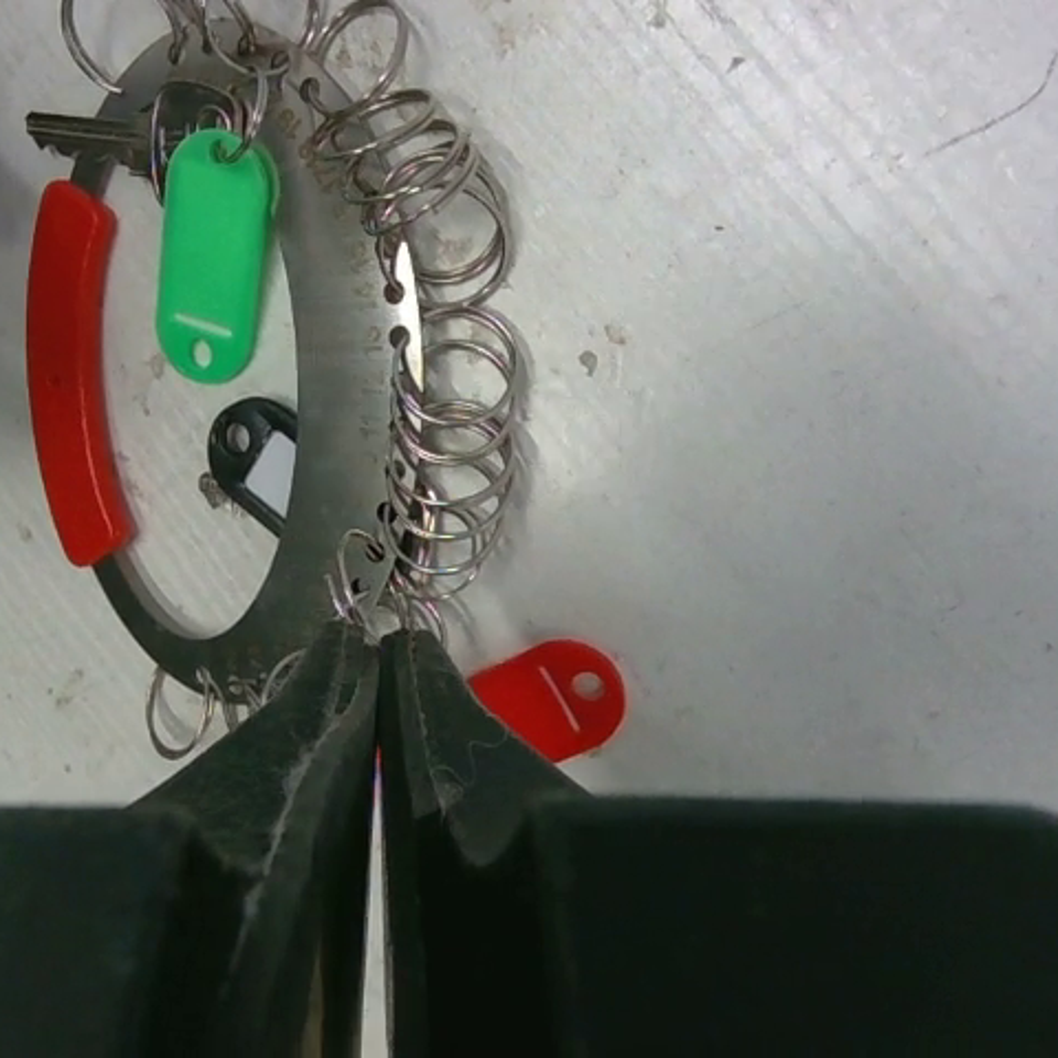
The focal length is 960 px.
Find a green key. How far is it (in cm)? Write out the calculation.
Pixel: (219, 192)
Opposite edges: (194, 381), (229, 132)
Size in the image = √((229 − 194)² + (381 − 132)²) = 251 px
True size ≈ 4.9 cm
Distance from the camera = focal length × true size ÷ size in the image = 960 × 4.9 ÷ 251 = 18.7 cm
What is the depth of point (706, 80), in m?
0.151
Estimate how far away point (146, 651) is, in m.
0.217
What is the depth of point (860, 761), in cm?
16.3
